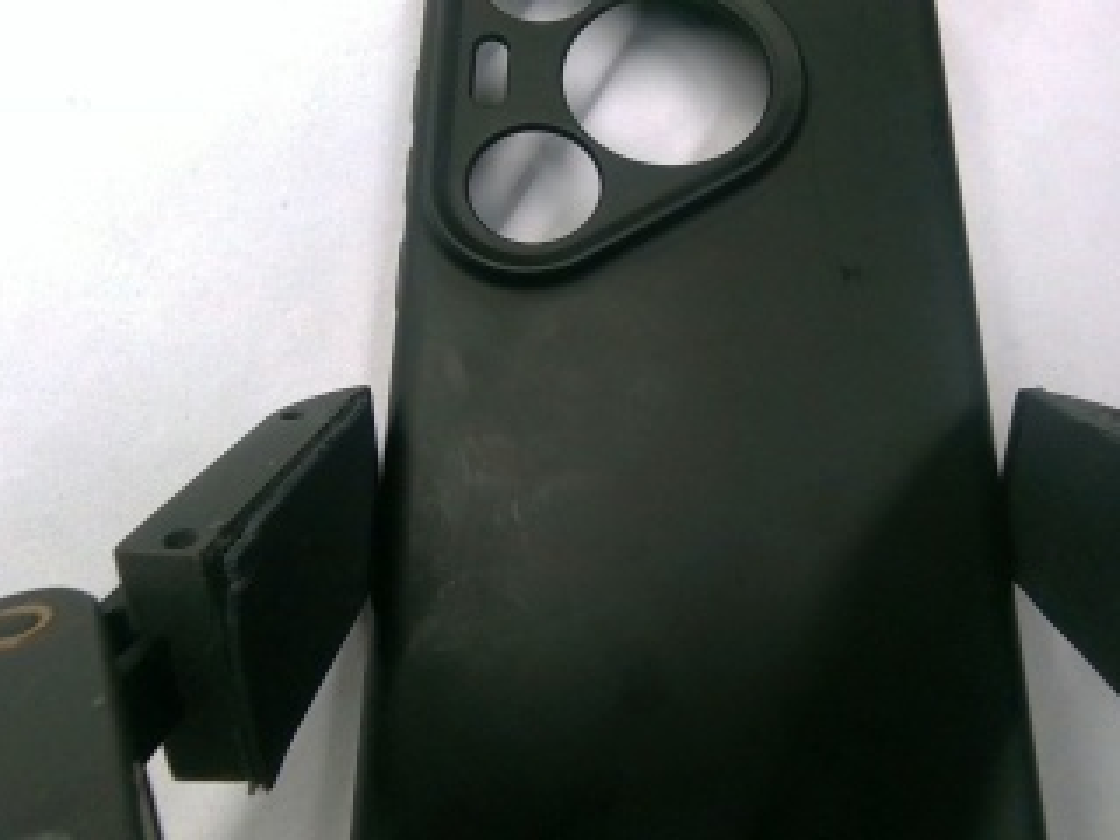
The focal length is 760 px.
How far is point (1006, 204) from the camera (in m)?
0.12
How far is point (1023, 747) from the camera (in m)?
0.08
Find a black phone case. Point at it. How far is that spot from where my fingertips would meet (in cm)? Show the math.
Where the fingertips would meet: pixel (676, 433), depth ≈ 11.2 cm
Black phone case: pixel (698, 652), depth ≈ 8.1 cm
Forward = object depth - fingertip depth = 8.1 - 11.2 = -3.1 cm
Right of the fingertips ≈ 0.0 cm
Down from the fingertips ≈ 2.3 cm
Distance = sqrt(forward^2 + right^2 + down^2) = sqrt((-3.1)^2 + 0.0^2 + 2.3^2) = 3.9 cm
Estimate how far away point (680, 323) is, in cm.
9.0
